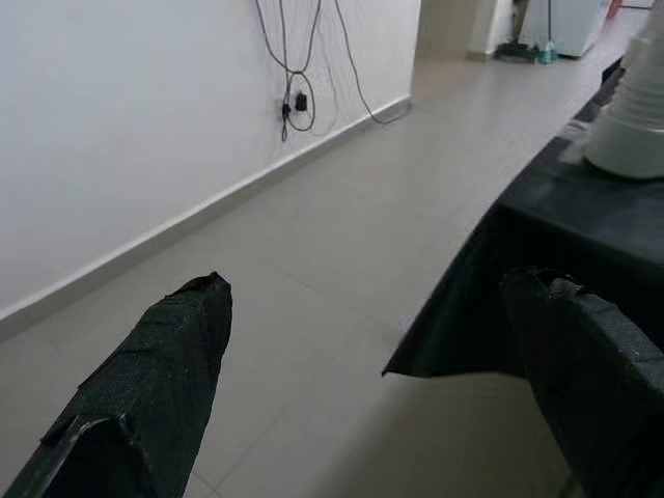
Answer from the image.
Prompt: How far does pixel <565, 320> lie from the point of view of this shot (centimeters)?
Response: Approx. 7.8 centimeters

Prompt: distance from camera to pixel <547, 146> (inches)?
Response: Approx. 15.2 inches

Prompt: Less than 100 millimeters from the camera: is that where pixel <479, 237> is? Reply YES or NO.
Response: NO

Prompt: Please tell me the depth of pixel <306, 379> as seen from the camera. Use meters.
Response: Approx. 0.924 meters

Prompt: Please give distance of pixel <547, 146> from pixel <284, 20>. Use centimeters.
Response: Approx. 116.4 centimeters

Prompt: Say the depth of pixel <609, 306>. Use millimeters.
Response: Approx. 76 millimeters

